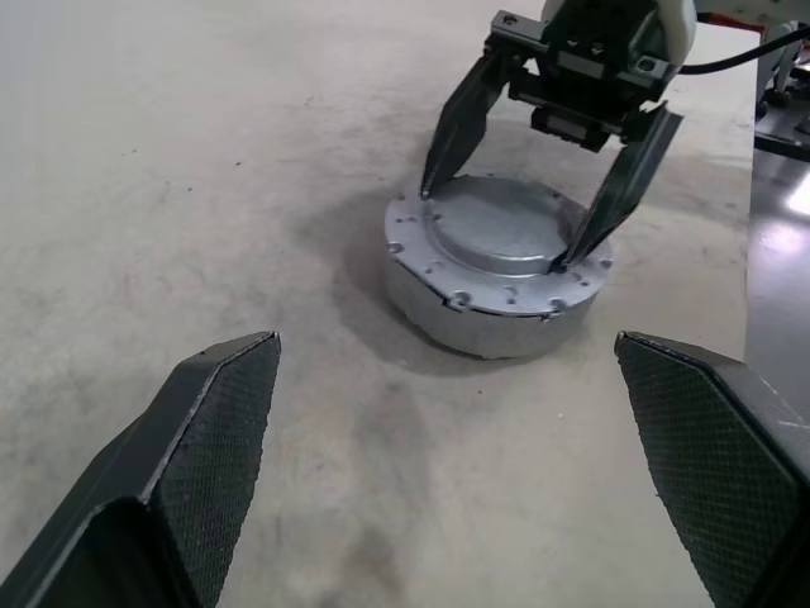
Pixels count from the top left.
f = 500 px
(1) Looking at the picture, what's the actual width of the squat round motor housing?
(A) 5.0 cm (B) 15.3 cm (C) 8.7 cm
Solution: (C) 8.7 cm
(2) Work out how far the round grey metal lid @ [504, 227] is from the camera's viewpoint.
(A) 19.6 cm (B) 31.5 cm (C) 12.3 cm (D) 50.4 cm
Solution: (A) 19.6 cm
(3) Quick one: depth of the squat round motor housing?
(A) 34.2 cm (B) 18.4 cm (C) 118.4 cm (D) 63.6 cm
Solution: (B) 18.4 cm
